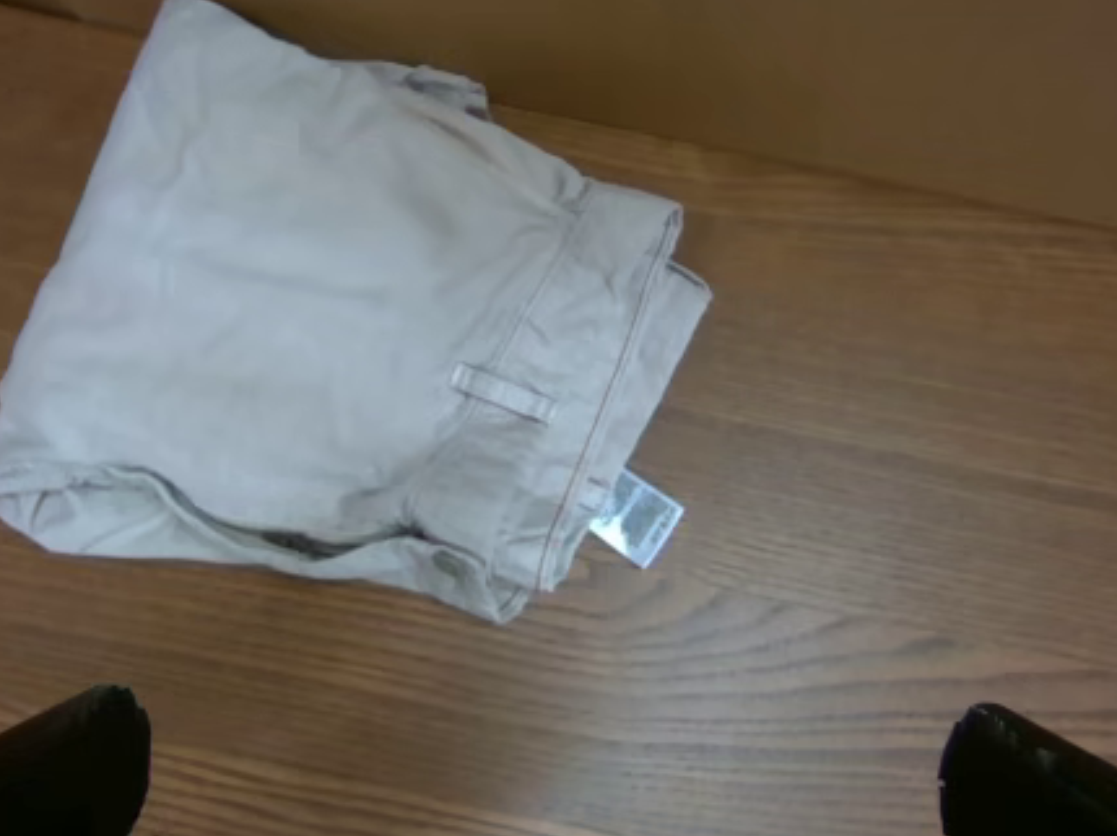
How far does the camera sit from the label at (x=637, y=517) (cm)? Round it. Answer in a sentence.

The label at (x=637, y=517) appears at a camera distance of 43 centimeters.

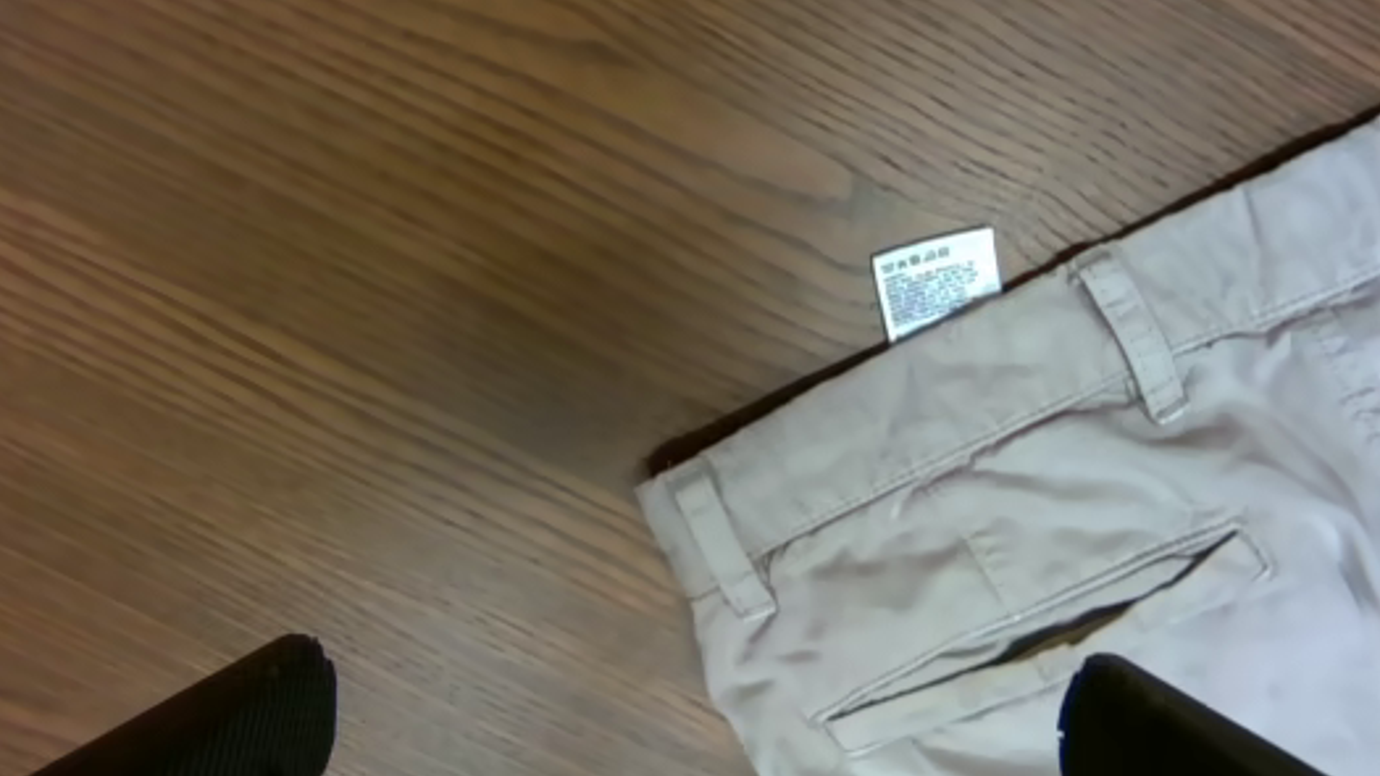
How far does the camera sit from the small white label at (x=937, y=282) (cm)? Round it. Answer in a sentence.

The small white label at (x=937, y=282) appears at a camera distance of 26 centimeters.

